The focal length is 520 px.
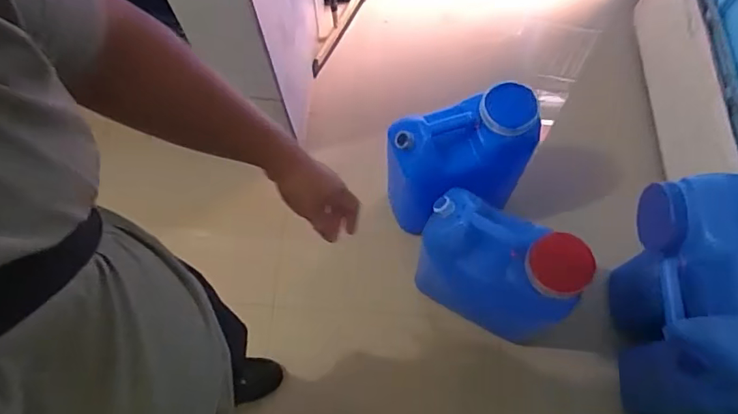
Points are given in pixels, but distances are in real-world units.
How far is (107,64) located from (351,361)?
1.062 metres

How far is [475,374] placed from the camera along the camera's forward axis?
1413 mm

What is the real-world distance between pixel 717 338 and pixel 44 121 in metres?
0.949

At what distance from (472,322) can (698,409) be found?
509mm

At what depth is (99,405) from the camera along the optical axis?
0.320 meters

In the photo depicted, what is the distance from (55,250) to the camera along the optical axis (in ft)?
0.963

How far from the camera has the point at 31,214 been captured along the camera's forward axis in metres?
0.245

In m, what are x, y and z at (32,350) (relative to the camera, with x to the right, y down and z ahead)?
(-0.174, 0.074, 0.266)

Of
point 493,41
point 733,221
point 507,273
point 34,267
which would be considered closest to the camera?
point 34,267

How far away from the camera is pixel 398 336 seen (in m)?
1.358

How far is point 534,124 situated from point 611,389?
67.6 cm

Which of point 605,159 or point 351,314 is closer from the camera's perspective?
point 351,314

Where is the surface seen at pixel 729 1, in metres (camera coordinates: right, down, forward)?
(0.847, -0.484, 1.213)

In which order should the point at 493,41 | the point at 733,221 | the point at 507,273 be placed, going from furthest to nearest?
the point at 493,41, the point at 507,273, the point at 733,221

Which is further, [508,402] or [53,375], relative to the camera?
[508,402]

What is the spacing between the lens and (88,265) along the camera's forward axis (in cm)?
31.7

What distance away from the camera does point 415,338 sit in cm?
134.6

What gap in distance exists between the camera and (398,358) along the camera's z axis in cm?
131.7

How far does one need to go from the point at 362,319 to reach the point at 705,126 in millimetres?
1018

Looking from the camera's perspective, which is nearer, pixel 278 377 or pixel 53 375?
pixel 53 375

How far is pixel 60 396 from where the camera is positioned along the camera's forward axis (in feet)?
0.952

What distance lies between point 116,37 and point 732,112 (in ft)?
4.168

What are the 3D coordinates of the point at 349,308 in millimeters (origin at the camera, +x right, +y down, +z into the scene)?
(-55, 279, 1419)
